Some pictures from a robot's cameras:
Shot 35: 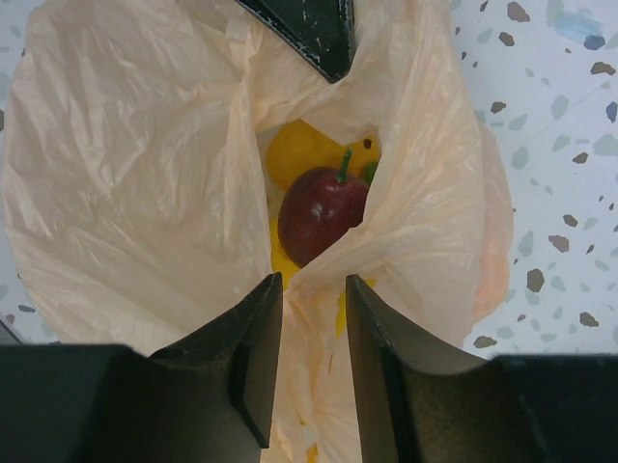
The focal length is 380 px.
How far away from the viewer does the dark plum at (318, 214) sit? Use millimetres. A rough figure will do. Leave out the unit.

198

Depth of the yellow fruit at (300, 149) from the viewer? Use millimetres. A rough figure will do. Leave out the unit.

248

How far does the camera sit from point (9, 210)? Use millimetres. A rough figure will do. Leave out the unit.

120

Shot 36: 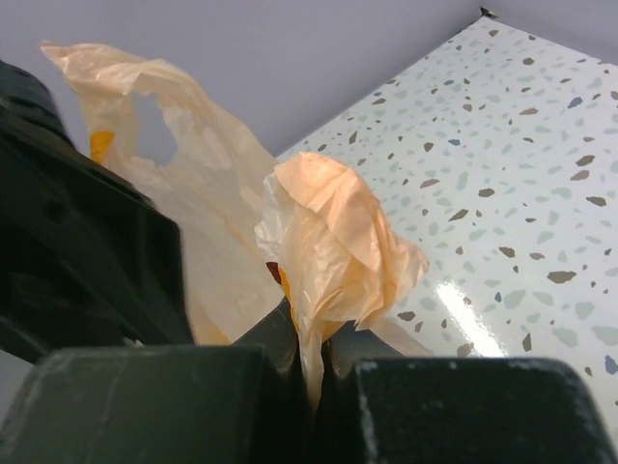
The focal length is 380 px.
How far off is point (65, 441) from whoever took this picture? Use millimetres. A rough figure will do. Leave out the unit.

29

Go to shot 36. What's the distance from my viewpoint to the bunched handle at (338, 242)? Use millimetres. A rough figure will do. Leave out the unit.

89

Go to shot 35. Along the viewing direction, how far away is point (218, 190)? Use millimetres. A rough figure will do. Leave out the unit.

162

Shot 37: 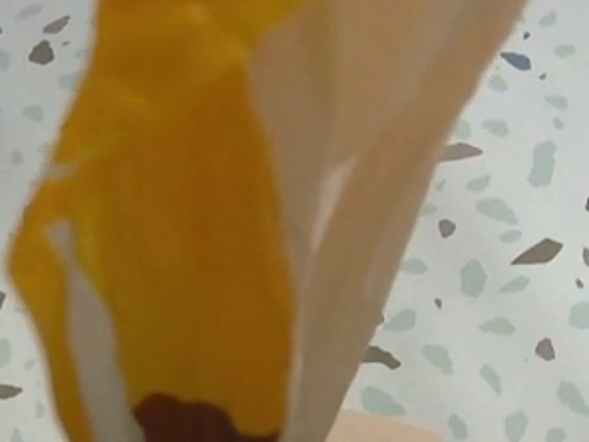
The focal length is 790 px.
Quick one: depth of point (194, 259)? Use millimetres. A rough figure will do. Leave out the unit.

65

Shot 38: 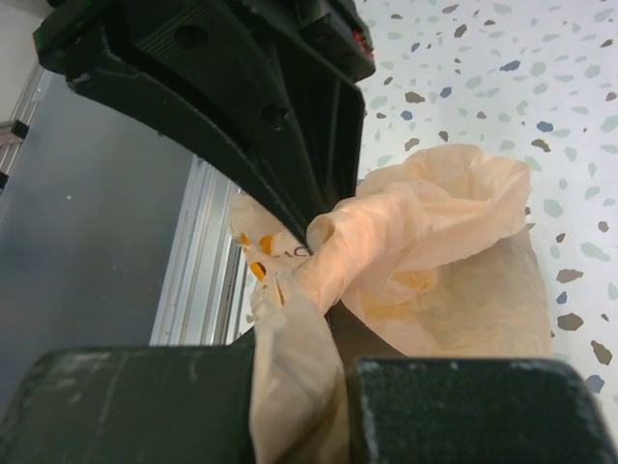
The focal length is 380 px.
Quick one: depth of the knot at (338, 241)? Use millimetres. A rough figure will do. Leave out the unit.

124

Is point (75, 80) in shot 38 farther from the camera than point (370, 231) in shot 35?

Nope.

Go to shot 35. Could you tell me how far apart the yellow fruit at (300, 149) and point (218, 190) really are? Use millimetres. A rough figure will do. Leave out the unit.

99

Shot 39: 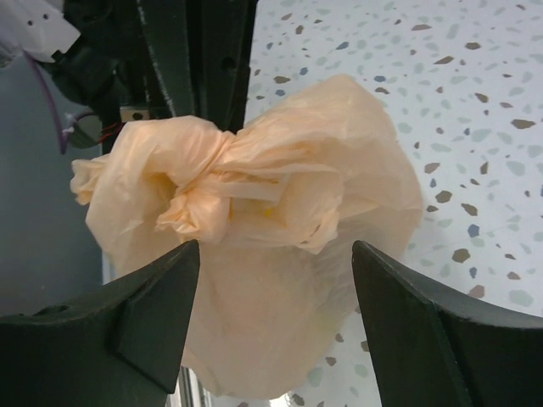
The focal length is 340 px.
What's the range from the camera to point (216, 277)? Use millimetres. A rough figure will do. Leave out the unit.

224

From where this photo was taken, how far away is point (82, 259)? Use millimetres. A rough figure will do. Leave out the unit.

455

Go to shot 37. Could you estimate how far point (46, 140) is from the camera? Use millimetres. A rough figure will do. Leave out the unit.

459

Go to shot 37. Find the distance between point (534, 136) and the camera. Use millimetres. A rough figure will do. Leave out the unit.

438

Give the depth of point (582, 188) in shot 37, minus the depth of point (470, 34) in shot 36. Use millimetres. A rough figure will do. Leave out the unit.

-260

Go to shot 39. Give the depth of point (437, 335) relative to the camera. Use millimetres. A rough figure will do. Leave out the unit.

70

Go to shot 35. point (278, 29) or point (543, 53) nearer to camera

point (278, 29)

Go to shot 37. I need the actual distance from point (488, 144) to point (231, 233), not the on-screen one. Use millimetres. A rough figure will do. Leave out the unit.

389

